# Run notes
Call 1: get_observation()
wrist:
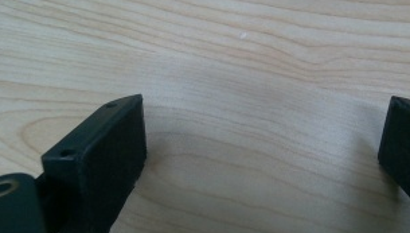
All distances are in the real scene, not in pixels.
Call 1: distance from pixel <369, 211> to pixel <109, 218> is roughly 7.8 cm
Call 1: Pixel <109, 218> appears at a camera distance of 7.3 cm.
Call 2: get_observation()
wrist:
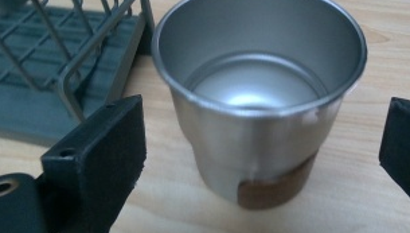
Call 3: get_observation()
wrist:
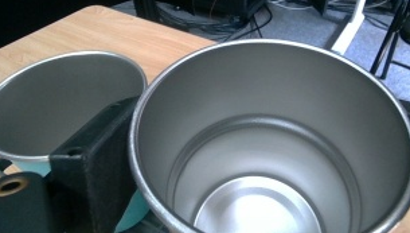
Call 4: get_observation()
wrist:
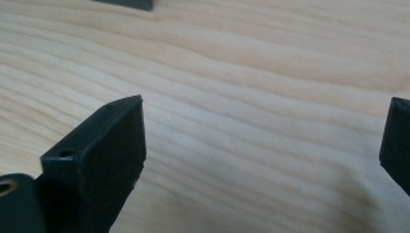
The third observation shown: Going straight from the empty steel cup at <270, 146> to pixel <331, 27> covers 178.4 cm.
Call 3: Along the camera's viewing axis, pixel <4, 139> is 16.9 cm out.
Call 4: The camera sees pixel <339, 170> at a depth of 10.9 cm.
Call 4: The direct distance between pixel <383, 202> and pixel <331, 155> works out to 2.4 cm.
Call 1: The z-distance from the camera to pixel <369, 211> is 9.1 cm.
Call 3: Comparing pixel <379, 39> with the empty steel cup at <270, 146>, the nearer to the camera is the empty steel cup at <270, 146>.
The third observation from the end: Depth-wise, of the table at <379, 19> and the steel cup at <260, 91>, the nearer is the steel cup.
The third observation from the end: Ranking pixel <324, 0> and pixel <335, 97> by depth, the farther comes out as pixel <324, 0>.
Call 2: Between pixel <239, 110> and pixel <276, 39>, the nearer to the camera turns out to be pixel <239, 110>.
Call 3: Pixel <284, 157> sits 12.2 cm from the camera.
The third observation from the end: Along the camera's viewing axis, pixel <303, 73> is 14.3 cm out.
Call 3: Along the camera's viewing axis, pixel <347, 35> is 152.6 cm out.
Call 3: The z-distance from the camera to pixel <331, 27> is 165.6 cm.
